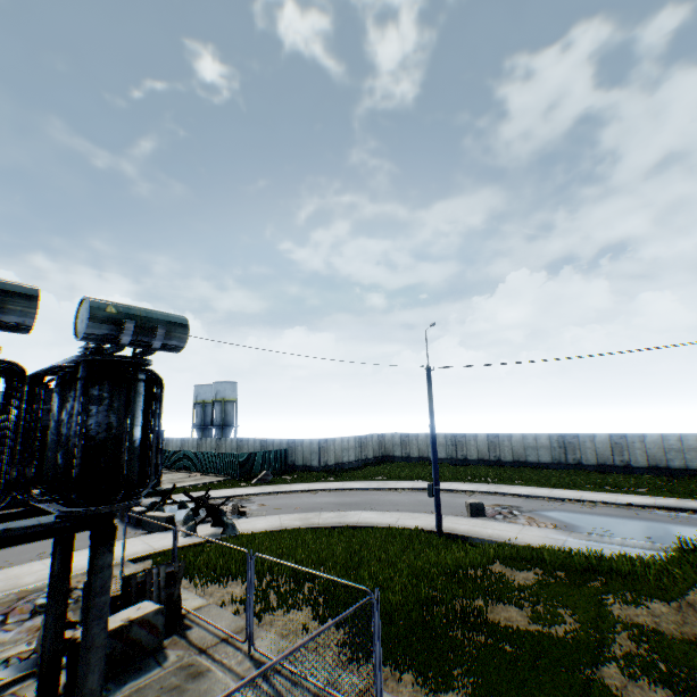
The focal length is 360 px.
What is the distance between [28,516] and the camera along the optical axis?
24.5 ft

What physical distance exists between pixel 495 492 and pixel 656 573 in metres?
16.7

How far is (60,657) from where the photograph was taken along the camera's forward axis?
7.43 meters

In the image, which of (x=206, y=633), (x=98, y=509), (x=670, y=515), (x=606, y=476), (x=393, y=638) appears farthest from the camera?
(x=606, y=476)

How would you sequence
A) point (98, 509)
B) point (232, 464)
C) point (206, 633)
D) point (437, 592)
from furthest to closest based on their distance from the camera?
point (232, 464)
point (437, 592)
point (206, 633)
point (98, 509)

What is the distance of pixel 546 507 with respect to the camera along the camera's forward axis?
70.5ft

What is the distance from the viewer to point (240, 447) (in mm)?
46610

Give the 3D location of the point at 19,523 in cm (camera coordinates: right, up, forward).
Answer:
(-1886, -1012, 2087)

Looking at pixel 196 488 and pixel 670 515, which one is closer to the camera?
pixel 670 515

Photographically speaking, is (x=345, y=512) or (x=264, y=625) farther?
(x=345, y=512)

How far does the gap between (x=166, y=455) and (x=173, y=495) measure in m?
19.8

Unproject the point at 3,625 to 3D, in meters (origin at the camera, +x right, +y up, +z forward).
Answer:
(-9.45, -7.64, 9.94)

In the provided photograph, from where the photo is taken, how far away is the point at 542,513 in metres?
20.3

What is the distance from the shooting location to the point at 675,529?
16.8 meters

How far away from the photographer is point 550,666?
7.24 m

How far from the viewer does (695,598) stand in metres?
8.49

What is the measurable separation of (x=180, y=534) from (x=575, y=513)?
21029 mm

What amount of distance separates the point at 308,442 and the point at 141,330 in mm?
34162

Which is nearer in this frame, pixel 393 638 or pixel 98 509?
pixel 98 509

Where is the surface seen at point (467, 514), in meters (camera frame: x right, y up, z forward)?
(6.58, -9.23, 19.90)

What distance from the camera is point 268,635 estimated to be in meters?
9.08

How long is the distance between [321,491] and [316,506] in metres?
5.04

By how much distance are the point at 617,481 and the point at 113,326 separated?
112ft
